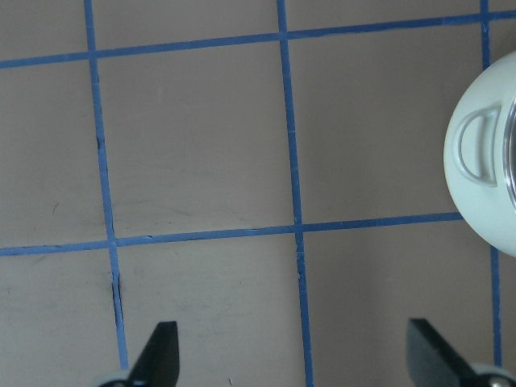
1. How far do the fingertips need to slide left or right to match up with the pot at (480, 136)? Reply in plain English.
The horizontal offset in the image from the tool tip to the pot is 193 mm right.
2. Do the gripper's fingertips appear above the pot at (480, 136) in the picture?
No.
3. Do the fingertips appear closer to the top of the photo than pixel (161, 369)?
Yes.
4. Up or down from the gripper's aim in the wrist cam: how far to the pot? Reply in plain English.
Aligning the fingers with the pot, as seen in the wrist camera, takes a vertical move of 92 mm up.
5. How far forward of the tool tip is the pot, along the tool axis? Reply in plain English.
The forward offset of the pot from the gripper's fingertips along the tool axis is 196 mm.
